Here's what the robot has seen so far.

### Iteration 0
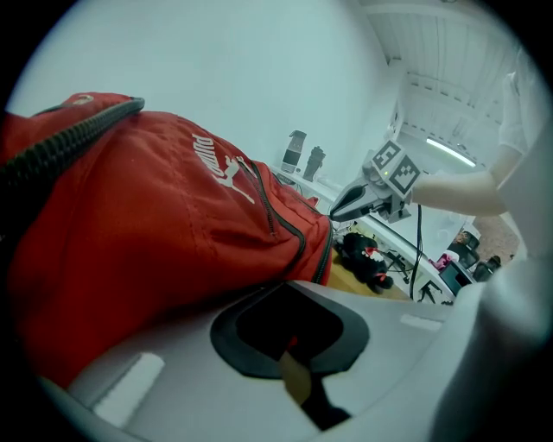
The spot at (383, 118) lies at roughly 103.3 centimetres from the camera.
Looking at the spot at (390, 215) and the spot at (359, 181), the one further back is the spot at (359, 181).

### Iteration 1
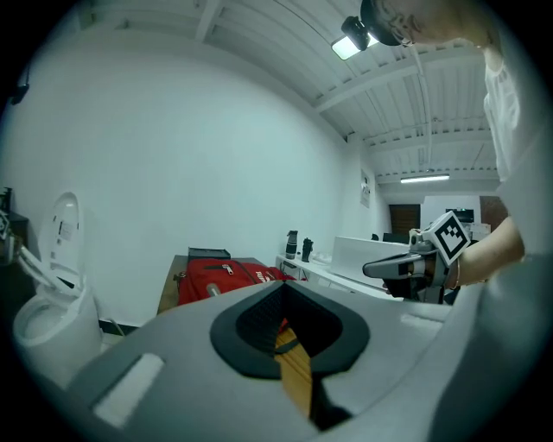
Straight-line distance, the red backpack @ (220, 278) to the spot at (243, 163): 87.6 centimetres.
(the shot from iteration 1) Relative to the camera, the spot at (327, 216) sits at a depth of 161.9 centimetres.
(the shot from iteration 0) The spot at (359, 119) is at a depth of 104.8 centimetres.
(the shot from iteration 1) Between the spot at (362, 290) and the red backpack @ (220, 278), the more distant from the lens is the spot at (362, 290).
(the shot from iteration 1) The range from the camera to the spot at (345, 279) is 67.9 centimetres.
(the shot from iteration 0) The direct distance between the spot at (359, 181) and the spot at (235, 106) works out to 63.7 centimetres.
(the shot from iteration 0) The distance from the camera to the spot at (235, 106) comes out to 48.6 centimetres.
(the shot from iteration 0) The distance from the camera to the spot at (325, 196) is 51.8 centimetres.
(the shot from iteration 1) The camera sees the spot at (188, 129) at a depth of 67.3 centimetres.
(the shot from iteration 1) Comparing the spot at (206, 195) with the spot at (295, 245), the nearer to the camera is the spot at (206, 195).
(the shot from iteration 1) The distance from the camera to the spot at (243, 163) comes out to 93.9 centimetres.
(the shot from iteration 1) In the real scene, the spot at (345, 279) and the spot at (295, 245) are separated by 47.5 centimetres, point to point.
